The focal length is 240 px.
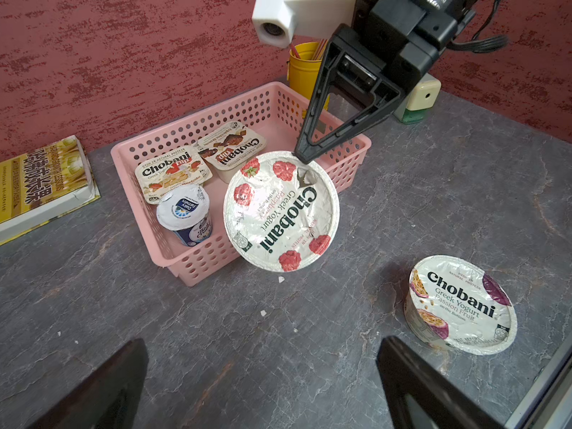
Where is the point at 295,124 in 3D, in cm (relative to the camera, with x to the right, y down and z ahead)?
(1.7, -17.4, 49.8)

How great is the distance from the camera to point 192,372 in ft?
0.866

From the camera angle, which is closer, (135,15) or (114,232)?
(114,232)

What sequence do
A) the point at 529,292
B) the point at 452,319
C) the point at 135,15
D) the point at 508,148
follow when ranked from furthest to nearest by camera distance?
the point at 508,148 → the point at 135,15 → the point at 529,292 → the point at 452,319

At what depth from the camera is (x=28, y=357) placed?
10.32 inches

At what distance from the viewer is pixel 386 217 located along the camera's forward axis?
0.398 metres

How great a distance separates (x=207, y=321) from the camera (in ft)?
0.972

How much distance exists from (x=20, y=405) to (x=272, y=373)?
278mm

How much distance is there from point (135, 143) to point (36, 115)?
0.795 feet

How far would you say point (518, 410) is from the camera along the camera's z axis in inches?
10.35

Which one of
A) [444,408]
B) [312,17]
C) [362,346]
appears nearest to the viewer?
[444,408]

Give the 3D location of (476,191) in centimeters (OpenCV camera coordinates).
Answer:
(31.4, -3.7, 43.5)

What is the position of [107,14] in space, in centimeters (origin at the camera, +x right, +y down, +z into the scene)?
(-32.5, -33.9, 40.1)

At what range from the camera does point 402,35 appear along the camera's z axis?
14.6 centimetres

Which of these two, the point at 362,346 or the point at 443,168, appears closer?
the point at 362,346

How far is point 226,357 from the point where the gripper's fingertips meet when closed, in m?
0.217

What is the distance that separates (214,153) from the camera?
0.419 metres

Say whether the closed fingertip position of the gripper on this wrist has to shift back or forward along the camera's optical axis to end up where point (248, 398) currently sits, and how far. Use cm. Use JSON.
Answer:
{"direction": "forward", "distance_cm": 15.8}

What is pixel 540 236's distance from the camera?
1.260 feet

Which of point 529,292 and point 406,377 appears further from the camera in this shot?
point 529,292

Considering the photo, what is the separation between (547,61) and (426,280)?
56.8 cm

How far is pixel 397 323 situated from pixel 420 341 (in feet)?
0.090

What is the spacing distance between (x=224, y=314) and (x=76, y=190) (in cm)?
33.1

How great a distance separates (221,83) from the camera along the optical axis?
614mm

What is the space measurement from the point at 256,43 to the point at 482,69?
0.545 meters

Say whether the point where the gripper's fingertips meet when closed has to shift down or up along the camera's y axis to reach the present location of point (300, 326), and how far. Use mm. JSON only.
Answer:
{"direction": "down", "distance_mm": 78}

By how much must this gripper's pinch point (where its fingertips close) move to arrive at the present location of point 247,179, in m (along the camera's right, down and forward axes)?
(-0.025, -0.078, 0.110)
